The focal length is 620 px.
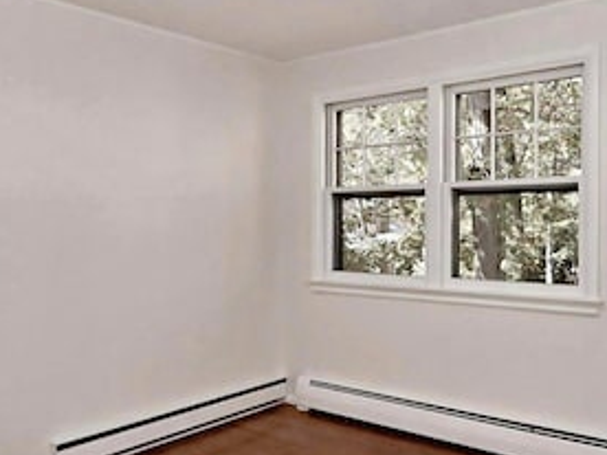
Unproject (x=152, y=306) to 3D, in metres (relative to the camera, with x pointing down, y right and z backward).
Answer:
(0.49, -0.88, -3.79)

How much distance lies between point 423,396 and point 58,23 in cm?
292

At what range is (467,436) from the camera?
3391 mm

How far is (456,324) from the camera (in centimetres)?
360

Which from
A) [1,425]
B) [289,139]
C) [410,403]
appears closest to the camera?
[1,425]

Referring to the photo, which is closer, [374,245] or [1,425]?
[1,425]

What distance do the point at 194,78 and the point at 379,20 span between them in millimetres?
1233

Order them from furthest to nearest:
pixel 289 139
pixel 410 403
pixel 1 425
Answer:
pixel 289 139 → pixel 410 403 → pixel 1 425

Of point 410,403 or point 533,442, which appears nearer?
point 533,442

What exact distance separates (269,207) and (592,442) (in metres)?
2.64

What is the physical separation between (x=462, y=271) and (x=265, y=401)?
1.70 metres

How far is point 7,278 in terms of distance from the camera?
10.4ft

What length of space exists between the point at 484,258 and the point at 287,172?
1.62 metres

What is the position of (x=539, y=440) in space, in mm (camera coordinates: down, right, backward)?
(1136, 1262, -3110)

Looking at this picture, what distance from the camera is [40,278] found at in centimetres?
329

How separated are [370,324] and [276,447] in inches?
39.1

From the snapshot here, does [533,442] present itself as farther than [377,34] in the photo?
No

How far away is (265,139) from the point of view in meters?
4.53

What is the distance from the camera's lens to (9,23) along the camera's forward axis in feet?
10.5

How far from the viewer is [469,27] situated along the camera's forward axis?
3.59 metres

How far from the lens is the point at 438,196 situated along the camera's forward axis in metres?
3.71

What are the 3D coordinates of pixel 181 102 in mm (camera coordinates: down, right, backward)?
(-763, -733, -3977)

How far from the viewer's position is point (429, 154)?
3758 millimetres
